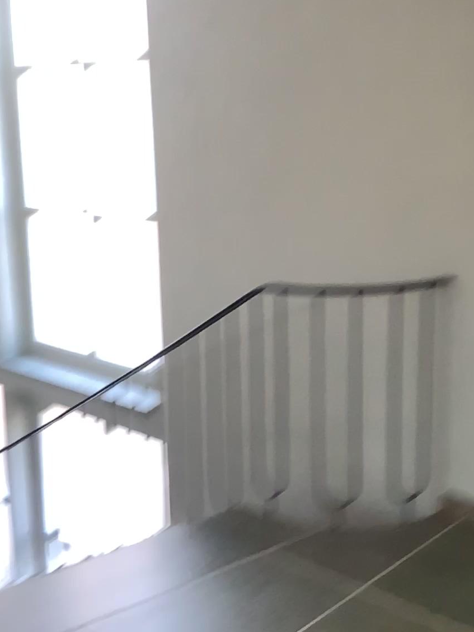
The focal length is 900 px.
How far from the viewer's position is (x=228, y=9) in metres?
3.86

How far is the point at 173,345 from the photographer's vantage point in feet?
14.7

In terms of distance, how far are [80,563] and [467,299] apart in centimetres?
166

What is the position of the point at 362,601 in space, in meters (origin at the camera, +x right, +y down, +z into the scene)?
(0.39, 0.89, 2.82)

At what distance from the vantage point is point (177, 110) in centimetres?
422

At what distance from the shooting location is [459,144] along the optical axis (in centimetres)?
317

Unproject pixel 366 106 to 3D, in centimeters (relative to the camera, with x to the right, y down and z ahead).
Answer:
(50, -82, 343)

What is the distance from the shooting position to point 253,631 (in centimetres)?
271

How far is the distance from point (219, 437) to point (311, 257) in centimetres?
110

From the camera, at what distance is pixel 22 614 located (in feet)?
9.36

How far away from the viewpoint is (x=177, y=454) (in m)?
4.55

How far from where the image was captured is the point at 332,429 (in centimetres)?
387

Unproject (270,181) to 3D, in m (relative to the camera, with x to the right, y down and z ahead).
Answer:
(0.14, -0.58, 3.86)

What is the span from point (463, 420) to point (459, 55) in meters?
1.36

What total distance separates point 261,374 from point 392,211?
1078 mm

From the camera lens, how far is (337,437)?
3.86 metres

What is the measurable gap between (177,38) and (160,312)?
1.35 meters
